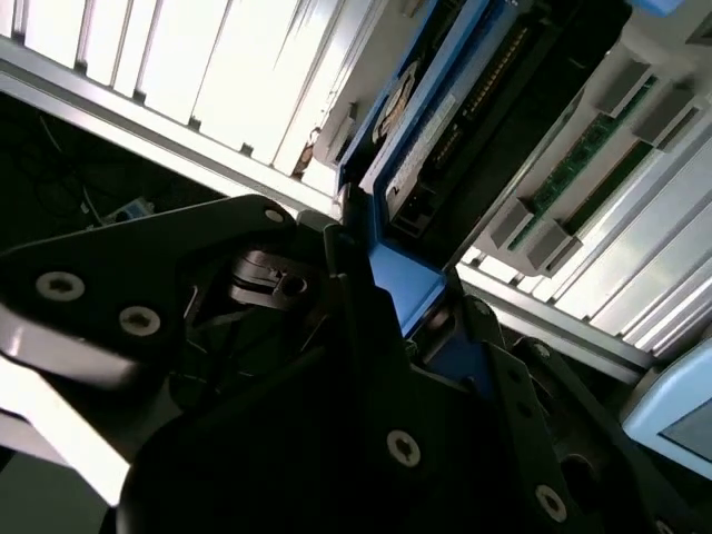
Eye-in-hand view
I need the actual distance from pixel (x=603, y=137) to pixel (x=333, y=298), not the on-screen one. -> approximately 10.1 inches
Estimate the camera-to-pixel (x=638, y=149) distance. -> approximately 11.6 inches
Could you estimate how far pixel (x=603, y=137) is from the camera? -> approximately 10.8 inches
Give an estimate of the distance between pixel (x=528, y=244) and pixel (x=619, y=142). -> approximately 3.6 inches
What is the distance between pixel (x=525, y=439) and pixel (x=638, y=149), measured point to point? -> approximately 11.5 inches
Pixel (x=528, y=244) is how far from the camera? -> approximately 13.2 inches
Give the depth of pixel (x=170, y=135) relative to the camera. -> approximately 12.3 inches
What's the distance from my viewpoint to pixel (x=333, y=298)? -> approximately 3.8 inches
